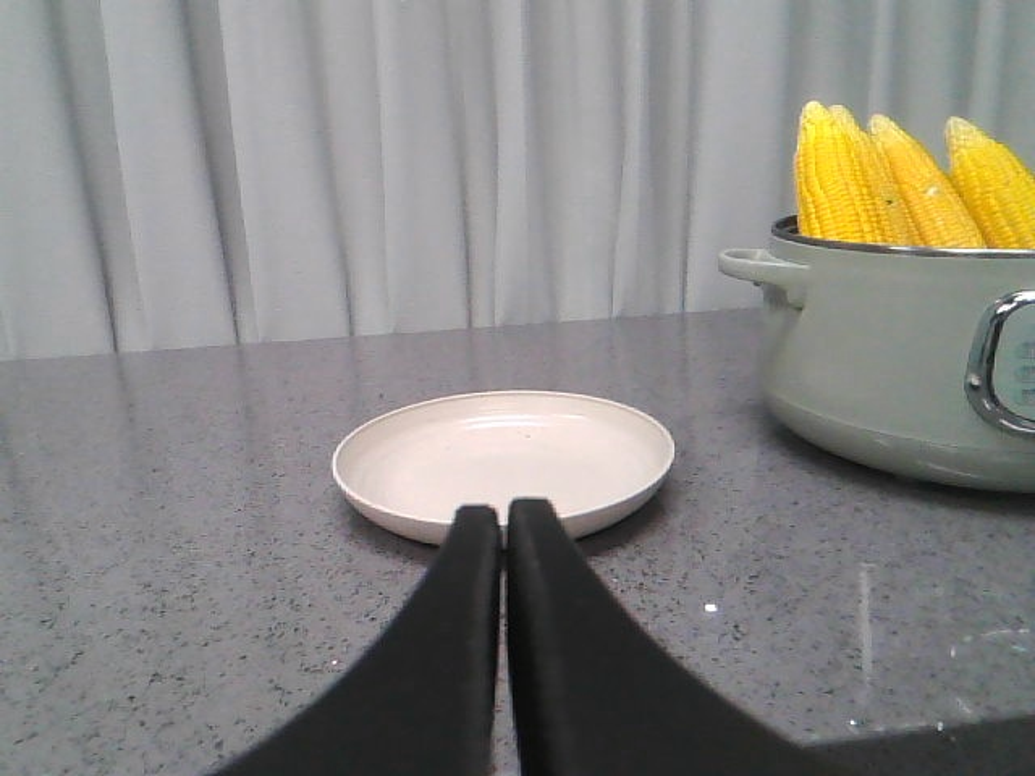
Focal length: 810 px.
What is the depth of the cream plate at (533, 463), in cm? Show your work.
Actual span ≈ 18.8 cm
Opposite edges: (334, 473), (673, 457)
Span in the image = √((673 − 334)² + (473 − 457)²) = 339 px
Distance from the camera = focal length × actual span ÷ span in the image = 810 × 18.8 ÷ 339 = 44.9 cm
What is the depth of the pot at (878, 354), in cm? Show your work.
Actual span ≈ 12.0 cm
Opposite edges: (863, 463), (894, 246)
Span in the image = √((894 − 863)² + (463 − 246)²) = 219 px
Distance from the camera = focal length × actual span ÷ span in the image = 810 × 12.0 ÷ 219 = 44.4 cm
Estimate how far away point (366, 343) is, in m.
0.844
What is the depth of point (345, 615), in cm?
36.0
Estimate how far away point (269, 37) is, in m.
0.783
